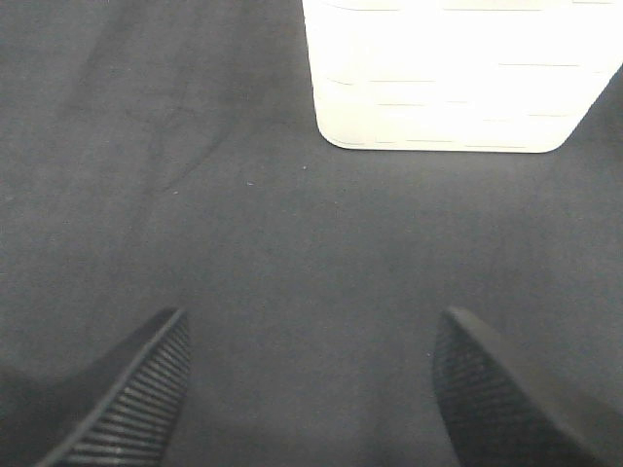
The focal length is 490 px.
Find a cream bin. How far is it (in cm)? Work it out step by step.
Position in the image: (453, 73)
Edge pixels: (311, 76), (612, 76)
Span in pixels = 612 − 311 = 301 px
Actual span ≈ 21.0 cm
Distance = focal length × actual span / span in pixels = 490 × 21.0 / 301 = 34.2 cm
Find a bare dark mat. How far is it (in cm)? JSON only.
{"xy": [292, 243], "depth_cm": 37.6}
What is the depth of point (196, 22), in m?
0.527
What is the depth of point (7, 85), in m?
0.483
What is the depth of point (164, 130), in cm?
44.4
